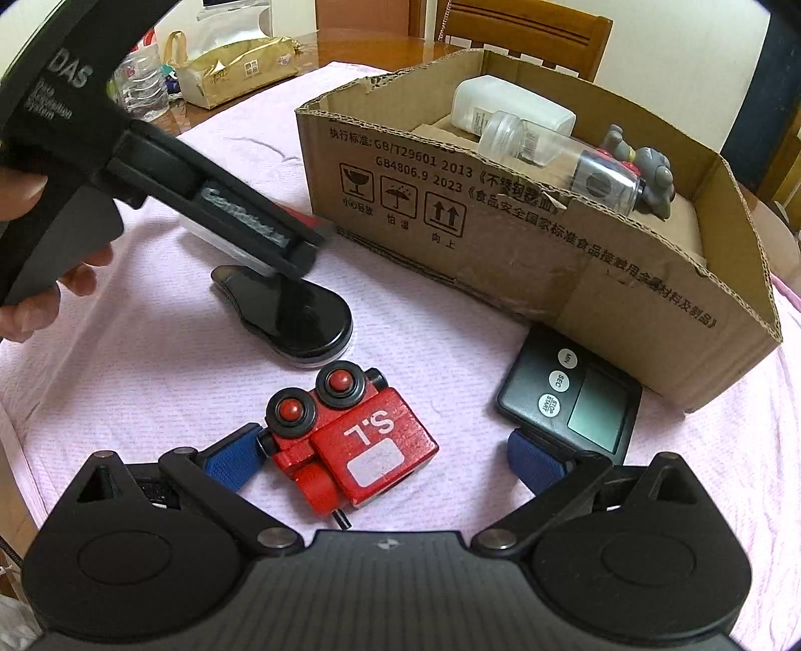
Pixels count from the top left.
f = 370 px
Reading the objects left to right like words in a sentence, does the grey toy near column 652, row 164 come before or after the red toy car?
after
To swap the places of the red toy car and the grey toy, which way in the image must the red toy car move, right or left?
right
In top-left-origin pixel coordinates, would checking whether the y of the grey toy is below the y of the red toy car numerically return true?
yes
Would rotating the camera to the left push the cardboard box near column 521, row 243 further from the centre of view?
yes
Tearing strips off a print of this image starting at its top, which of the grey toy or the red toy car is torn away first?
the grey toy
